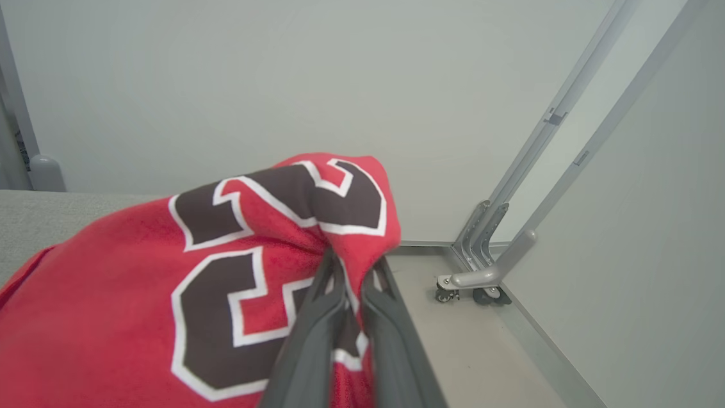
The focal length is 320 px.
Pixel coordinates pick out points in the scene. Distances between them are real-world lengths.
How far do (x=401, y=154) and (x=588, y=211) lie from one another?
15.19 inches

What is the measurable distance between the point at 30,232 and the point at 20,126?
0.379 meters

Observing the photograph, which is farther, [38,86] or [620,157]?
[620,157]

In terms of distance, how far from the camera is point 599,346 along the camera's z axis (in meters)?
0.599

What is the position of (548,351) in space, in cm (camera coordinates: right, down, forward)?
(45.2, 35.9, 75.7)

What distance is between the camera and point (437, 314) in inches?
30.83

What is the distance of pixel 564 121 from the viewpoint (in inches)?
29.42

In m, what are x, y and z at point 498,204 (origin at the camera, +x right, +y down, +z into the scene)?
(0.355, 0.001, 0.847)

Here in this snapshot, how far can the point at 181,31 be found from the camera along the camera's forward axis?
0.459 metres

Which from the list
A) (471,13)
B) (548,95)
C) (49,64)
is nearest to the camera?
(49,64)

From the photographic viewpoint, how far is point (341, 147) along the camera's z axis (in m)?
0.644

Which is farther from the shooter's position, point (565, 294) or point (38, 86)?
point (565, 294)

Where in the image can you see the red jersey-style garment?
(131,302)

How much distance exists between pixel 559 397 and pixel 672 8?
2.728 feet

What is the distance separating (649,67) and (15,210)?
2.821 feet

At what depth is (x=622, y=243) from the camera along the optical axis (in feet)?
1.883

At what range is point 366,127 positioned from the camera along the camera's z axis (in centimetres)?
63.6

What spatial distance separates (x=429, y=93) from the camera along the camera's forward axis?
63.3 centimetres
